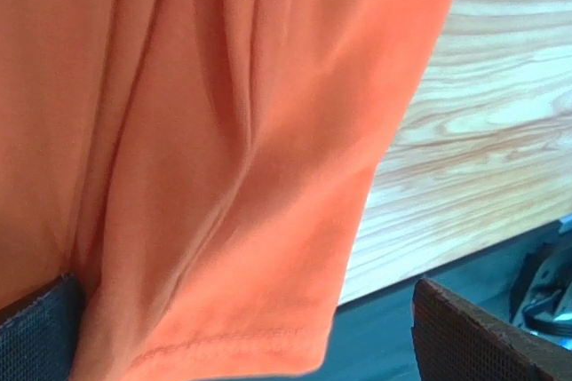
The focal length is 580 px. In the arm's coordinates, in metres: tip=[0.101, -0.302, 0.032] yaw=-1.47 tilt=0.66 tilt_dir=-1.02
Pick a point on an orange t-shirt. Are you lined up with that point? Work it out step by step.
Orange t-shirt: pixel (15, 91)
Going straight down, the gripper lands at: (211, 260)
Error right in the image ≈ -0.040 m
Error up in the image ≈ 0.055 m
Image right, in the arm's axes = (cos(yaw), sin(yaw)) = (cos(-1.47), sin(-1.47)) = (0.101, -0.995)
Image up, in the arm's axes = (-sin(yaw), cos(yaw)) = (0.995, 0.101)
Move = error right · image right + error up · image up = -0.040 · (0.101, -0.995) + 0.055 · (0.995, 0.101) = (0.051, 0.045) m
Target = tip + move = (0.101, -0.302) + (0.051, 0.045) = (0.152, -0.257) m
Length of the move = √(0.051² + 0.045²) = 0.068 m
Lined up (within 0.02 m)? 0.068 ≥ 0.02, so no
